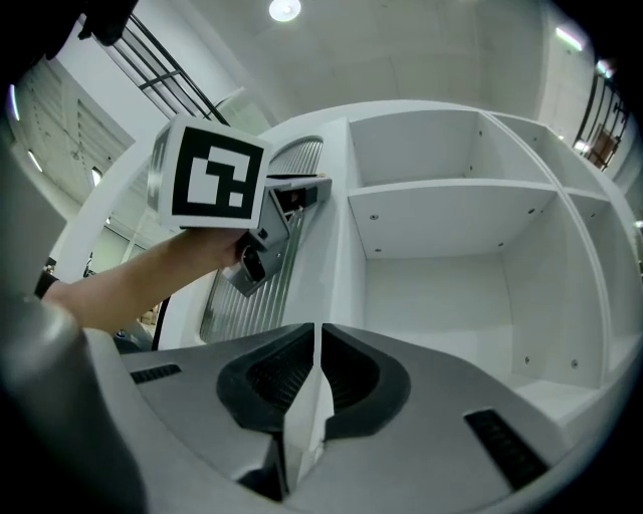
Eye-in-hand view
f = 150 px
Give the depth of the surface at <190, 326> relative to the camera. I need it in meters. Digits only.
0.218
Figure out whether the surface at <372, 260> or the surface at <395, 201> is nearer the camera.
surface at <395, 201>
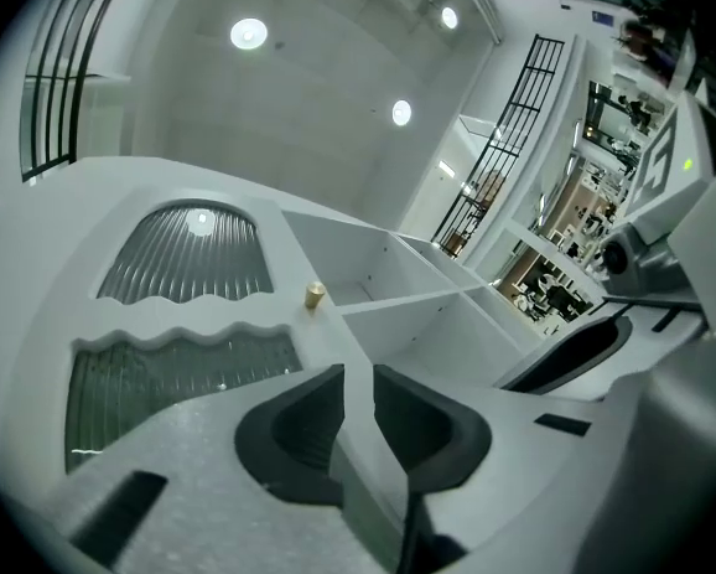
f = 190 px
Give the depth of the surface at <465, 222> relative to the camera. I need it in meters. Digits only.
4.189
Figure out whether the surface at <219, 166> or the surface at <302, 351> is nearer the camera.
surface at <302, 351>
